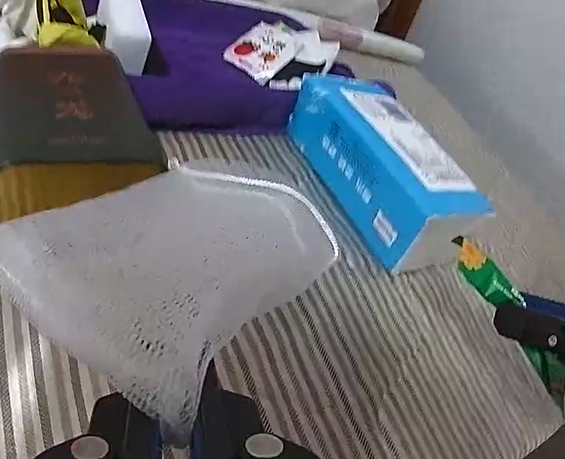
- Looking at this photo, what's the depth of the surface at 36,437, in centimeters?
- 15.4 centimeters
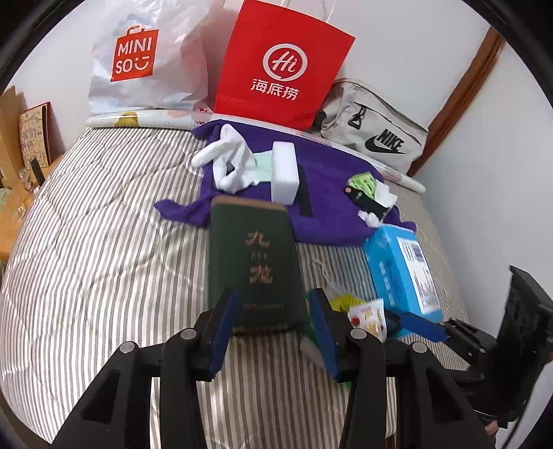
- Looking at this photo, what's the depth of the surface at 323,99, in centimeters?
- 38.2 centimeters
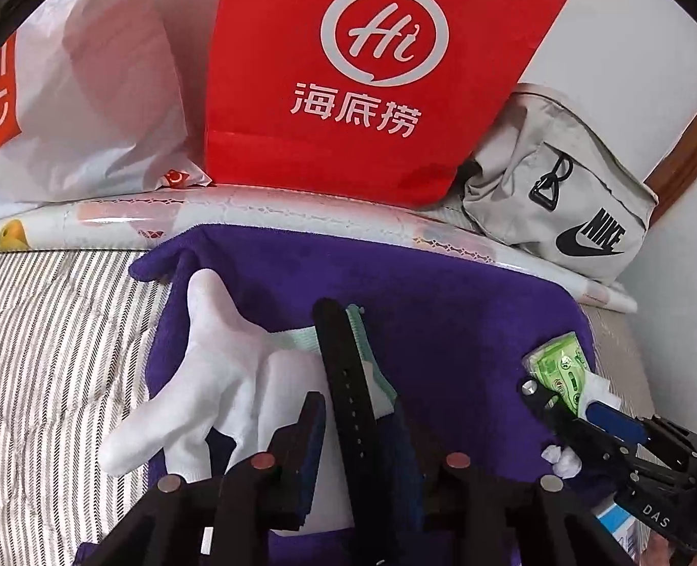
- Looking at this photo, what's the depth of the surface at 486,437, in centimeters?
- 18.2 centimeters
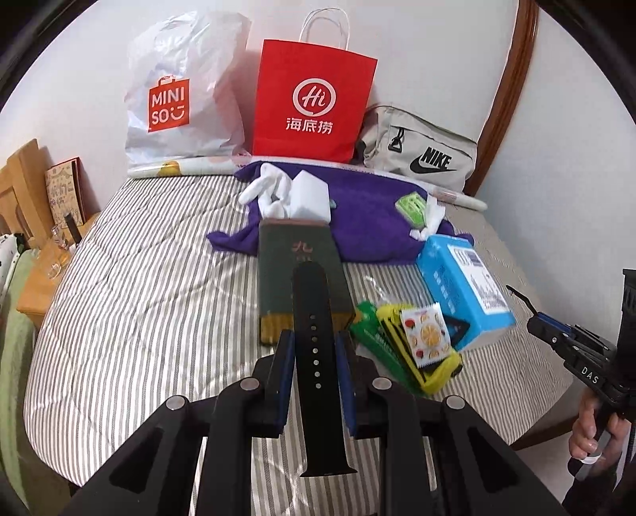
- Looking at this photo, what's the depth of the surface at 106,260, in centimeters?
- 24.3 centimeters
